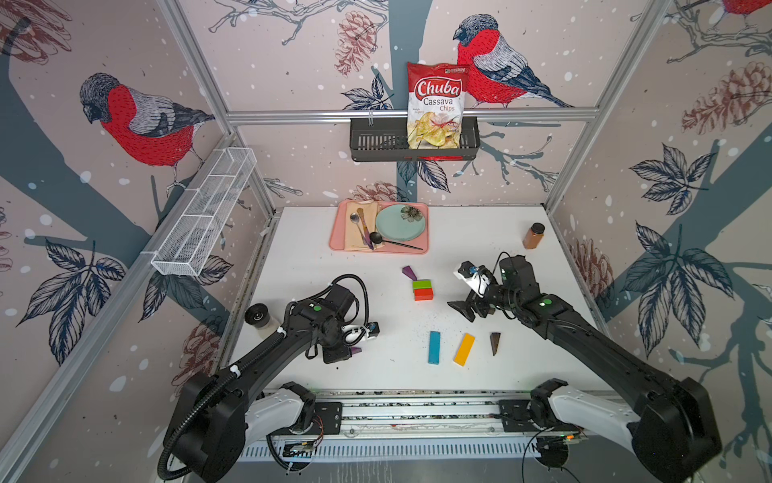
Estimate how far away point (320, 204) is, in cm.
125.7
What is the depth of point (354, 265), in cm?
107.3
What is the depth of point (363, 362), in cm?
84.8
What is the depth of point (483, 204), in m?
1.27
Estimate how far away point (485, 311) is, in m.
0.73
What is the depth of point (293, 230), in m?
1.16
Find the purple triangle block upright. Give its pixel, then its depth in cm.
(407, 270), 100.6 cm
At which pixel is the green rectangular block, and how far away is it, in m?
(416, 284), 0.983 m
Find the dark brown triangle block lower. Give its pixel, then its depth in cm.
(495, 336), 85.9 cm
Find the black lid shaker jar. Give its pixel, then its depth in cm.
(261, 316), 81.0 cm
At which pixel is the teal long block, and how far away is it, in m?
(434, 336), 0.877 m
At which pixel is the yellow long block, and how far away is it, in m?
(463, 353), 0.852 m
